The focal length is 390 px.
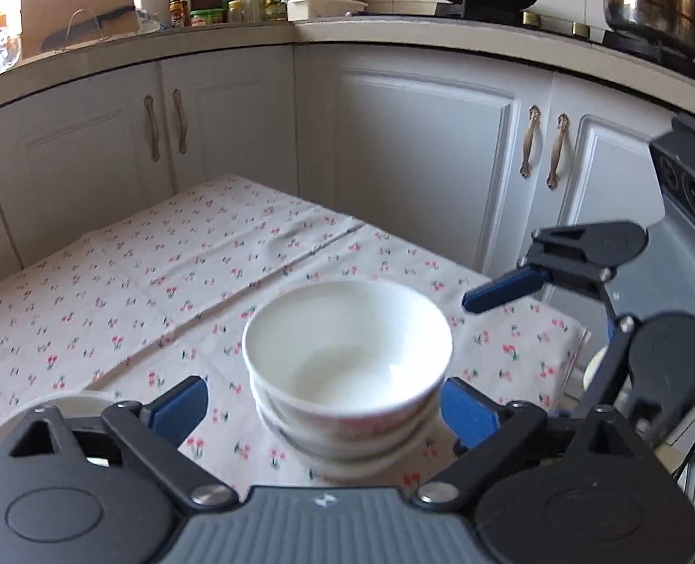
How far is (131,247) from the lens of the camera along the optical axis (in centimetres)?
45.6

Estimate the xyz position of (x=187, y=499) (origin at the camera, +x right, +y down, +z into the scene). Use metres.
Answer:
(-0.027, 0.037, 0.054)

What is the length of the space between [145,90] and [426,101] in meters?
0.58

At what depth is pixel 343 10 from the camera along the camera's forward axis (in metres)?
0.91

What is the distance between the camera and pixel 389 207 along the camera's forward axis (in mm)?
941

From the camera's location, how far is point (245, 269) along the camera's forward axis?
16.45 inches

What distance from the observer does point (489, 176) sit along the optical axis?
0.73m

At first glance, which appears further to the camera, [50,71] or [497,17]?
[497,17]

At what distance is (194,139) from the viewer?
77.1cm

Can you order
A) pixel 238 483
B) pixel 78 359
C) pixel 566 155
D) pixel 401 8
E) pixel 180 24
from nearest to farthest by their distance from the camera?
pixel 238 483
pixel 78 359
pixel 566 155
pixel 180 24
pixel 401 8

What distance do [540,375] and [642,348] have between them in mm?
179

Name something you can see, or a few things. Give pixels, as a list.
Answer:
- steel pot [655, 4]

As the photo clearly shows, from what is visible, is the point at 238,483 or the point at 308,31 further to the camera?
the point at 308,31

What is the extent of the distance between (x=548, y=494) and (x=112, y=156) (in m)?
0.82

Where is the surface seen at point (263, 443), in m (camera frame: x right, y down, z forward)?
(-0.058, 0.112, 0.247)

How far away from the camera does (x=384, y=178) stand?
90.6 centimetres

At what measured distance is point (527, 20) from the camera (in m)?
0.57

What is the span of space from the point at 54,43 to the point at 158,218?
0.75m
